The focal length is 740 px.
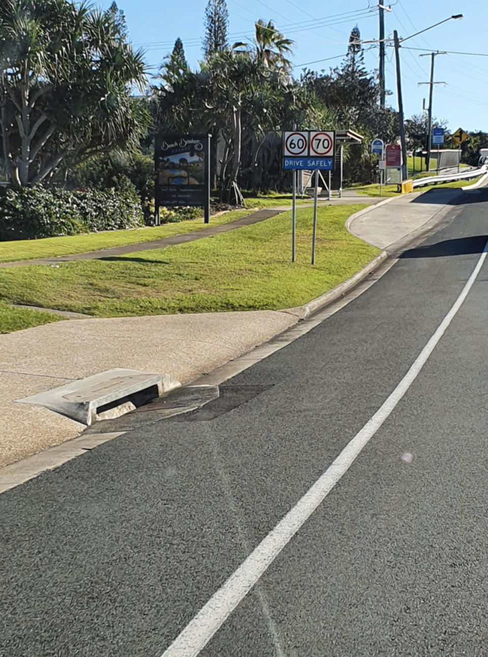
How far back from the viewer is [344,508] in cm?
468

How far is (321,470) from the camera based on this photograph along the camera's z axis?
537 cm

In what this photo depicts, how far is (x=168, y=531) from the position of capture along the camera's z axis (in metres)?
4.40

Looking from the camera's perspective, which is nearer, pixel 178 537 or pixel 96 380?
pixel 178 537

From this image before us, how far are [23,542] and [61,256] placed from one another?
1365 centimetres

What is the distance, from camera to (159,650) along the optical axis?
321cm

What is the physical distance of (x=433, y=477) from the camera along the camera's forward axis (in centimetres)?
518

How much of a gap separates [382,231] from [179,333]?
16.5 m

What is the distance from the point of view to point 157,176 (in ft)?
74.4

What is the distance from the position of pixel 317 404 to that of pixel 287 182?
129 ft

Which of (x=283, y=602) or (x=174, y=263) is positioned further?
(x=174, y=263)

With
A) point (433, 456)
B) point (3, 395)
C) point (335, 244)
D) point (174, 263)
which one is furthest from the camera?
point (335, 244)

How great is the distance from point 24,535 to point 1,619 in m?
0.94

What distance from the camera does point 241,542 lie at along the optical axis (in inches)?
167

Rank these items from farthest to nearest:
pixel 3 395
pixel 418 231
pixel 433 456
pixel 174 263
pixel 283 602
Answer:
1. pixel 418 231
2. pixel 174 263
3. pixel 3 395
4. pixel 433 456
5. pixel 283 602

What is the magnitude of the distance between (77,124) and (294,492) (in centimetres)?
2099

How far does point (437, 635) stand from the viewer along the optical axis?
3.28m

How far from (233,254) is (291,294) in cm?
517

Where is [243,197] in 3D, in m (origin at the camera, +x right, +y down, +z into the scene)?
(-0.01, -6.75, 38.19)

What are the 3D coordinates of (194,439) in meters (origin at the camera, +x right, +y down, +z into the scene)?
(-0.42, 0.93, 6.22)

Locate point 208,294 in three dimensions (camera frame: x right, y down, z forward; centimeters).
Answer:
(-65, -63, 1366)

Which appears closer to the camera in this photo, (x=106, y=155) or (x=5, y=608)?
(x=5, y=608)

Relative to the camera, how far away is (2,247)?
59.6ft
